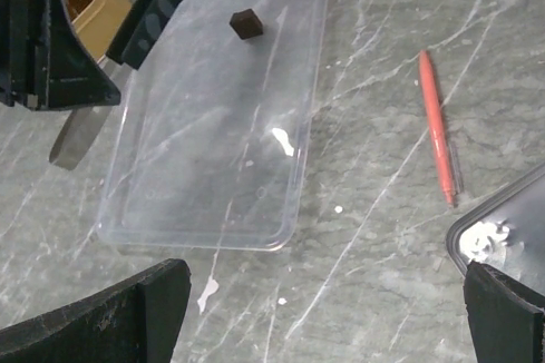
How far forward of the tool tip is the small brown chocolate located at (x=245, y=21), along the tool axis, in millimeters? around 394 mm
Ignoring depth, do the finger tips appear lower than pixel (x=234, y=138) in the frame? yes
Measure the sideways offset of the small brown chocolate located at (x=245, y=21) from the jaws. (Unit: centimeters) left 9.9 cm
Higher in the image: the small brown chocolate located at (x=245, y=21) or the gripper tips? the small brown chocolate located at (x=245, y=21)
